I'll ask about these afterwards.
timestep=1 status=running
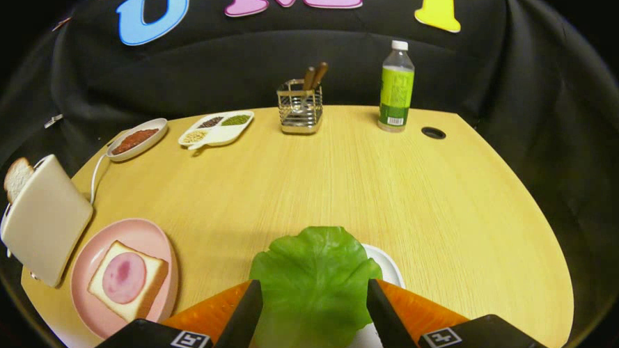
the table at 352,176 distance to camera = 32cm
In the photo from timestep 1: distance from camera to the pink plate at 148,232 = 23cm
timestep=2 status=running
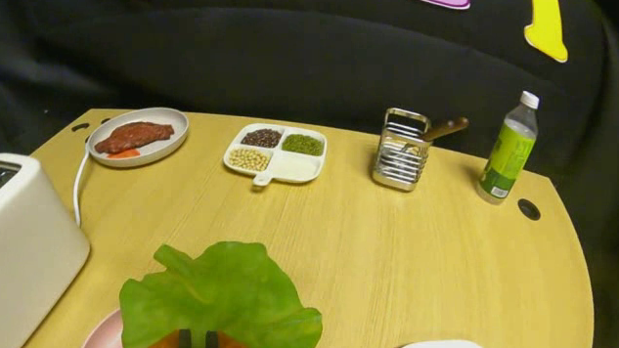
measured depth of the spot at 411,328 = 29cm
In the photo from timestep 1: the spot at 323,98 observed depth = 61cm
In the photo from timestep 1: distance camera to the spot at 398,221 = 25cm
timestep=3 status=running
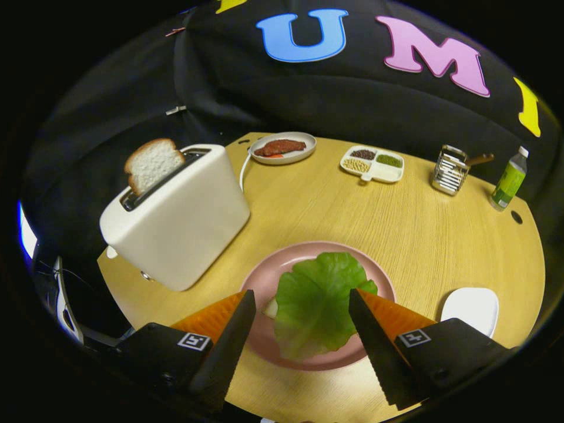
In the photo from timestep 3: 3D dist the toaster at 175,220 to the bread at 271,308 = 16cm
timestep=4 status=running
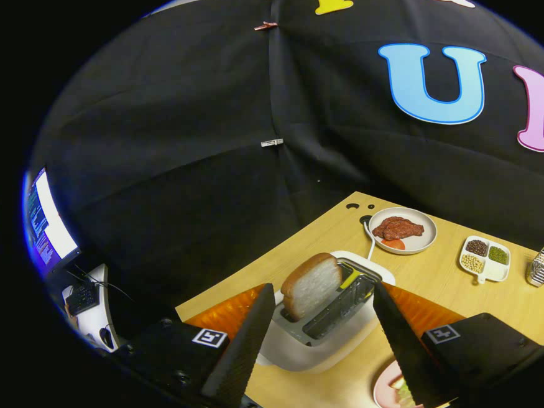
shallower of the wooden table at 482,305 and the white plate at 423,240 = the wooden table
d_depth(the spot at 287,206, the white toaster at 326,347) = 81cm
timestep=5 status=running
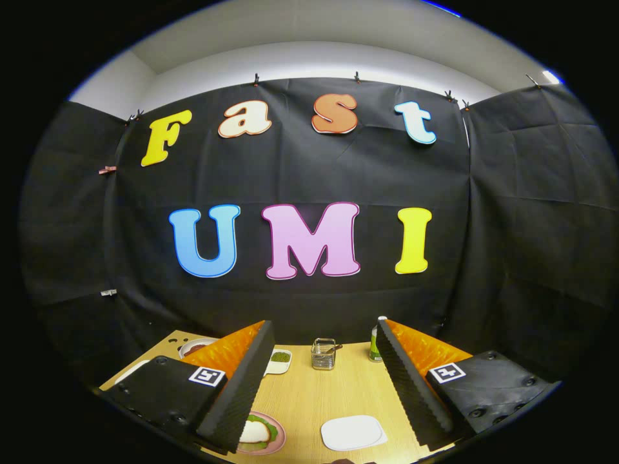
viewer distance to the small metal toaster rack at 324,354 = 54cm
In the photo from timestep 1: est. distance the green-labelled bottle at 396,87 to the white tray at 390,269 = 34cm
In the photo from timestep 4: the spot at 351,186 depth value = 79cm
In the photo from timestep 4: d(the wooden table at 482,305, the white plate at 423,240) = 27cm
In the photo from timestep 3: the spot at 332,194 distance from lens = 38cm
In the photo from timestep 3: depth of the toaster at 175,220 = 20cm
